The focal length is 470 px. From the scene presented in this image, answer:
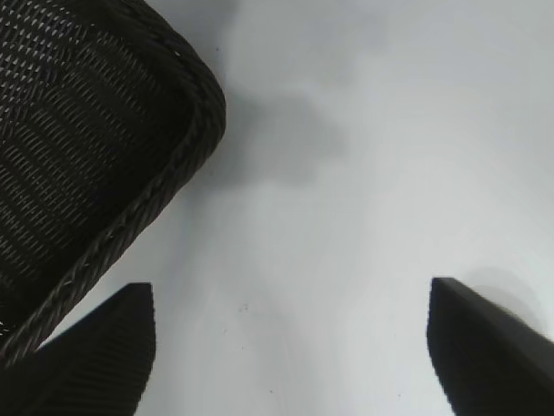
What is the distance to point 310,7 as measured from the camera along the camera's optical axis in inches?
12.66

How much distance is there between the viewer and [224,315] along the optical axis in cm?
34.0

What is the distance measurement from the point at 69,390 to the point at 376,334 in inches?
10.28

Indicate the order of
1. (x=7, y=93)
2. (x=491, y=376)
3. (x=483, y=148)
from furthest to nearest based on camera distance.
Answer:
(x=7, y=93) → (x=483, y=148) → (x=491, y=376)

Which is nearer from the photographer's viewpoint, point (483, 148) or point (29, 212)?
point (483, 148)

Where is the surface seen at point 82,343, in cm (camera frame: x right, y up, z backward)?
(-3.6, -2.5, -8.9)

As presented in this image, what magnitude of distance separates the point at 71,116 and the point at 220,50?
12.6 cm

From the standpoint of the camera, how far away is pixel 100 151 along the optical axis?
35.7cm

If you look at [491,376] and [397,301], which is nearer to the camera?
[491,376]

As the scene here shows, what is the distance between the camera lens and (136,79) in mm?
346

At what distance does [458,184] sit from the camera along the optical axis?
0.301 m

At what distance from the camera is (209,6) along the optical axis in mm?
339

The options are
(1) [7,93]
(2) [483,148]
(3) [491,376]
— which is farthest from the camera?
(1) [7,93]

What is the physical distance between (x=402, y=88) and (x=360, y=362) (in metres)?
0.184

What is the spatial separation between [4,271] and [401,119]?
0.325 meters

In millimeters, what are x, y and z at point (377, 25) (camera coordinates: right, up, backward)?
(67, 122, -311)

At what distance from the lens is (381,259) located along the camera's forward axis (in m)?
0.313

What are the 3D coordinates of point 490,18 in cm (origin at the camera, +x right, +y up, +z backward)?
(13.5, 12.0, -29.5)

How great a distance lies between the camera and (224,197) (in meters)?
0.339

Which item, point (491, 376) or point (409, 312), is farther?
point (409, 312)

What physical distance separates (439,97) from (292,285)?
15.9 centimetres

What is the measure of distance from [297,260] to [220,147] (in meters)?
0.099

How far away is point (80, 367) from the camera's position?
8.4cm
